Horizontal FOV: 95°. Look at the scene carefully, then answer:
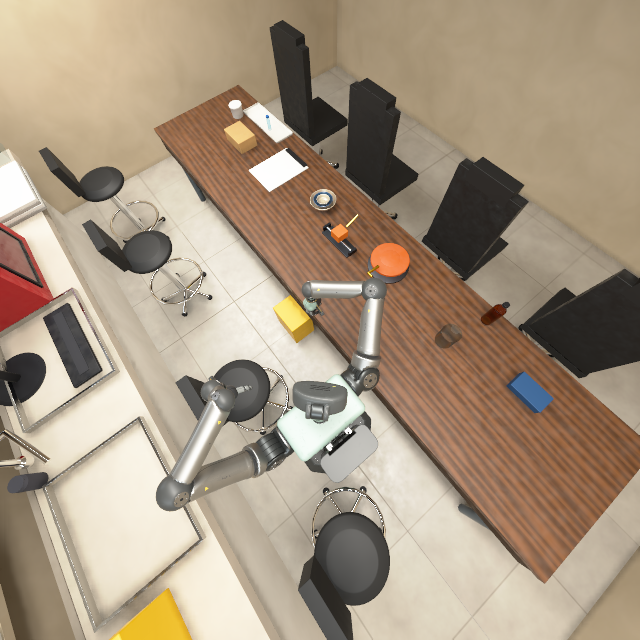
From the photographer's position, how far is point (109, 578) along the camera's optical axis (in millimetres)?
1198

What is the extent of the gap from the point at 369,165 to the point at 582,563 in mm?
2997

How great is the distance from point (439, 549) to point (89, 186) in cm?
365.5

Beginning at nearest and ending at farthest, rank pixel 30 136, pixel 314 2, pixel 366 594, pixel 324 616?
1. pixel 324 616
2. pixel 366 594
3. pixel 30 136
4. pixel 314 2

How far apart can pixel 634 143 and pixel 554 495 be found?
248.0cm

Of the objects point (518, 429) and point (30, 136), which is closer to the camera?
point (518, 429)

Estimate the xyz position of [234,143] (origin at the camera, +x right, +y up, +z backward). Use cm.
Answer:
(-66.3, 136.8, -227.0)

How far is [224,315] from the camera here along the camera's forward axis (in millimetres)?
2601

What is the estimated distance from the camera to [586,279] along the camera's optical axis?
2569 mm

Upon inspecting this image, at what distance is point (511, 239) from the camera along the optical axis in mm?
2755

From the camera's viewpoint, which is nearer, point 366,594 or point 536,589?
point 366,594

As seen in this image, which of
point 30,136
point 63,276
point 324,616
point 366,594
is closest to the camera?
point 324,616

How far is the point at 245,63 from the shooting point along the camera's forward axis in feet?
10.377

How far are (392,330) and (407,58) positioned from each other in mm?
3119

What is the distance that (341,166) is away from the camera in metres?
3.195

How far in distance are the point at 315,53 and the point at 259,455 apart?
4.501m

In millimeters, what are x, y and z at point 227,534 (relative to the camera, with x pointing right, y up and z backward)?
(-465, -1079, -1473)

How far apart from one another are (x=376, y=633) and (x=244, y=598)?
1199 mm

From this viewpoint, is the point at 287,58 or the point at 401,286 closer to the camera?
the point at 401,286

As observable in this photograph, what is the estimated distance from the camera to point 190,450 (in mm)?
862

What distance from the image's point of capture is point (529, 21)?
214.1 centimetres

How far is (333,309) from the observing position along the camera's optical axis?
176.7 cm

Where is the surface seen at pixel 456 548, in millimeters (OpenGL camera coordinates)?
(890, -1490, -1909)
